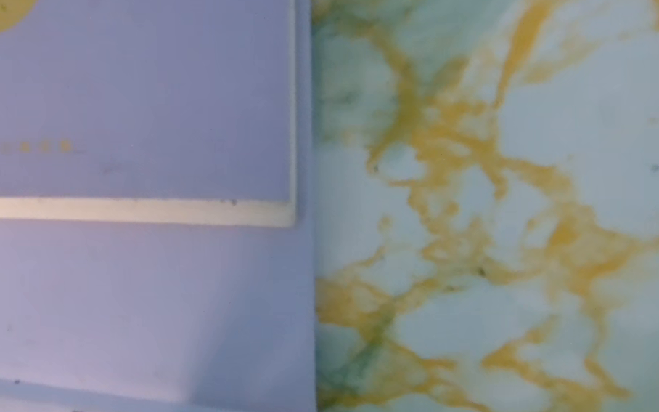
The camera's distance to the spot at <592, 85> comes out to 8 centimeters.
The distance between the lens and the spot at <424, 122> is 9 centimeters.
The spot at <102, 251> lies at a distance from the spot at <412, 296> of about 6 centimeters.
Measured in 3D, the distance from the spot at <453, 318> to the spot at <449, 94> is 3 centimeters.
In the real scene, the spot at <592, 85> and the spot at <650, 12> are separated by 1 centimeter, point to point.
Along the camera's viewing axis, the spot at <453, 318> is 9 centimeters out.
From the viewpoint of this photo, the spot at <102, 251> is 9 centimeters away.
